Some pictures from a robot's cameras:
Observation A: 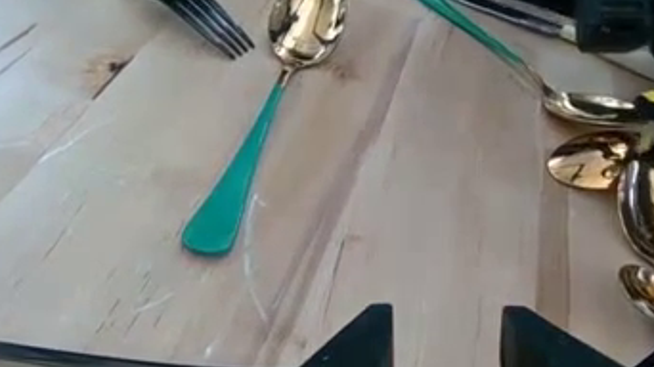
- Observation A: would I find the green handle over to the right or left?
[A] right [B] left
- B
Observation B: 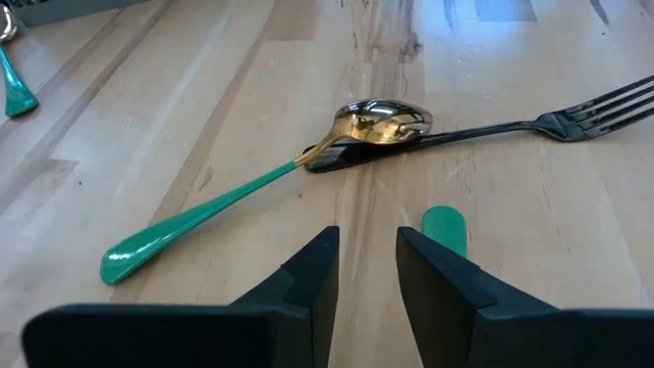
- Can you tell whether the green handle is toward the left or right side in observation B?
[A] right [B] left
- A
